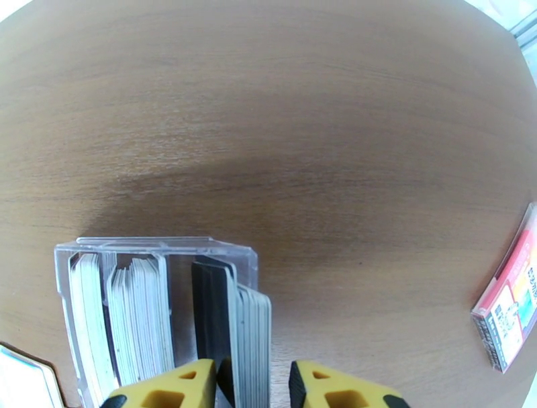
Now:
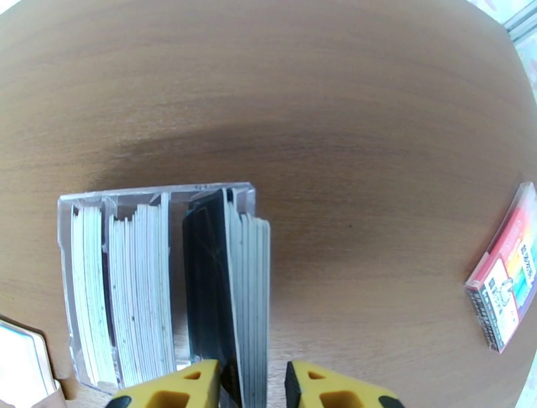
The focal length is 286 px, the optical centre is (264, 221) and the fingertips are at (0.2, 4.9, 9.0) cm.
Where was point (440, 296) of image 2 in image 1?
[446, 325]
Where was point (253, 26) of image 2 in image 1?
[257, 45]
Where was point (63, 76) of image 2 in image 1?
[57, 100]
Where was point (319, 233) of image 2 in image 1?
[328, 273]
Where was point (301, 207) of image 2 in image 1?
[310, 247]
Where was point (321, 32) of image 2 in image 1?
[331, 51]
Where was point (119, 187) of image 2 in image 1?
[120, 232]
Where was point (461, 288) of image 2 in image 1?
[468, 315]
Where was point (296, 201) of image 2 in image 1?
[305, 241]
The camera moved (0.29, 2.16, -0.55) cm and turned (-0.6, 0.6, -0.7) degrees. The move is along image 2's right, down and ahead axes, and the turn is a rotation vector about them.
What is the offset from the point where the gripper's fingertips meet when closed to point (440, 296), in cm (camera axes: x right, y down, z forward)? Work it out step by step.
Match in image 1: (446, 325)
Lens distortion: too large to triangulate
Estimated depth ≈ 17.4 cm
Right of the camera ≈ 13.0 cm
Down from the camera ≈ 5.5 cm
Offset = (right, down, depth) - fingertips = (13.0, 5.5, 17.4) - (0.2, 4.9, 9.0) = (12.8, 0.6, 8.4) cm
Between the fingers? no
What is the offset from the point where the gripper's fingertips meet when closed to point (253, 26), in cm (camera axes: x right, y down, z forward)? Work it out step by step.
Match in image 1: (257, 45)
Lens distortion: too large to triangulate
Estimated depth ≈ 16.9 cm
Right of the camera ≈ -0.8 cm
Down from the camera ≈ -14.3 cm
Offset = (right, down, depth) - fingertips = (-0.8, -14.3, 16.9) - (0.2, 4.9, 9.0) = (-1.0, -19.2, 7.9) cm
Between the fingers? no
